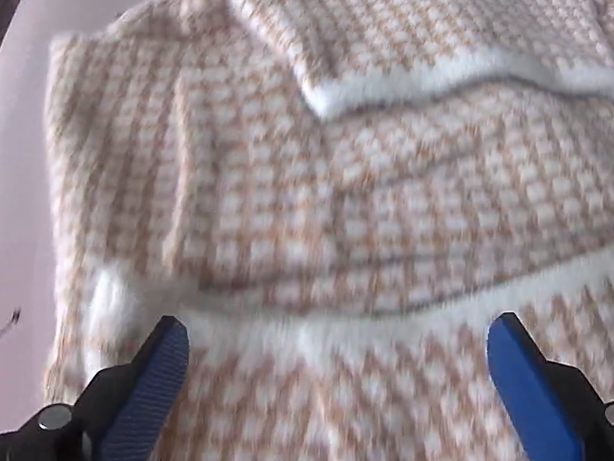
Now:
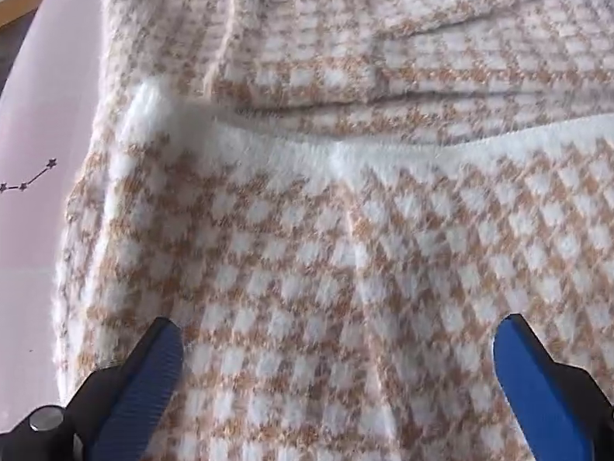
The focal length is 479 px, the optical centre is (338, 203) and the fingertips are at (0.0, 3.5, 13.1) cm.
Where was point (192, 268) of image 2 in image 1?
[178, 452]
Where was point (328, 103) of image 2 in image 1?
[290, 274]
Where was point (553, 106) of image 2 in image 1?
[512, 257]
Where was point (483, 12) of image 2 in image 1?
[444, 156]
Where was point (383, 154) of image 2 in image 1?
[348, 333]
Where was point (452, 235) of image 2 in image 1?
[416, 410]
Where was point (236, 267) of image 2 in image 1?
[219, 448]
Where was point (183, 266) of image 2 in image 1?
[170, 451]
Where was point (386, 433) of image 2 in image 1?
out of view
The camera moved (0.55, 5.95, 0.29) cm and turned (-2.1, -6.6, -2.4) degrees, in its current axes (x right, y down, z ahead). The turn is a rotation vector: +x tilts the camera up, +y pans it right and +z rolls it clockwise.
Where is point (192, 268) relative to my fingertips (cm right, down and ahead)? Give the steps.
Match in image 1: (178, 452)
Lens distortion: too large to triangulate
Estimated depth ≈ 15.2 cm
Right of the camera ≈ -4.8 cm
Down from the camera ≈ 2.2 cm
From the fingertips = (right, down, depth) - fingertips = (-4.8, 2.2, 15.2) - (0.0, 3.5, 13.1) = (-4.8, -1.3, 2.1) cm
If I closed now, would that point be between the fingertips? no
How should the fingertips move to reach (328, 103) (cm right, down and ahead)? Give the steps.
Match in image 1: (290, 274)
Lens distortion: small
Corrected for the turn = (290, 274) rotated by (2.1, 6.6, 2.4) degrees = (343, 255)
Parallax in y = 255 - 103 = 152 px
Pixels from centre = 255 - 203 = 52 px
Depth = (focal length * move down - pixels from centre * move ahead) / parallax = (479 * 5.95 - 52 * 0.29) / 152 = (2850.05 - 15.08) / 152 = 2834.97 / 152 = 18.7 cm
Right of the camera = (x - centre x) * depth / focal length = (328 - 338) * 18.7 / 479 = -0.4 cm
Down from the camera = (y - centre y) * depth / focal length = (103 - 203) * 18.7 / 479 = -3.9 cm
From the fingertips = (right, down, depth) - fingertips = (-0.4, -3.9, 18.7) - (0.0, 3.5, 13.1) = (-0.4, -7.4, 5.6) cm
If I closed now, would that point be between the fingertips? no
